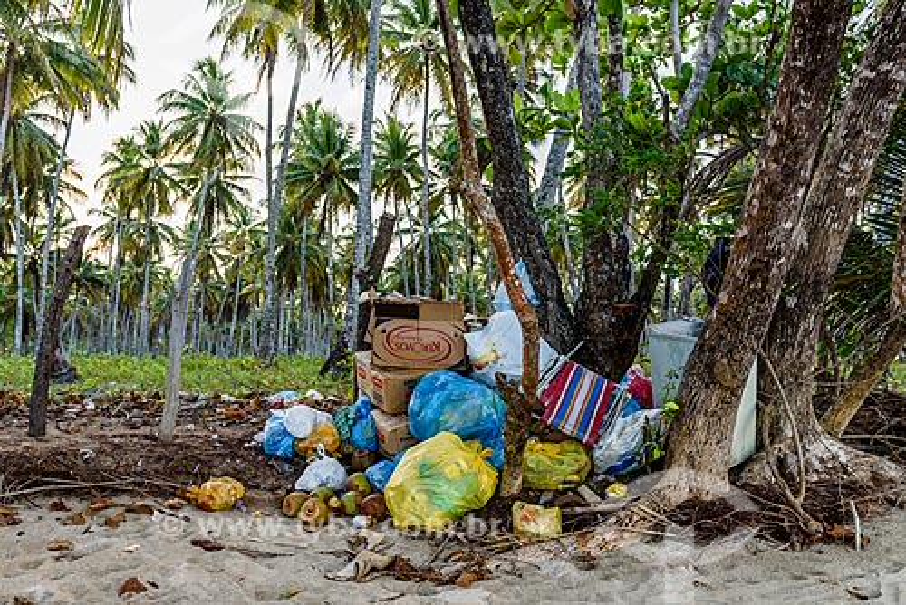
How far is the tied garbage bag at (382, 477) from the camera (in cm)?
336.9
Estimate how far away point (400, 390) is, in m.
3.670
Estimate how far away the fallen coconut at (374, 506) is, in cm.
309.2
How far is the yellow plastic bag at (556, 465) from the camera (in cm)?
314.6
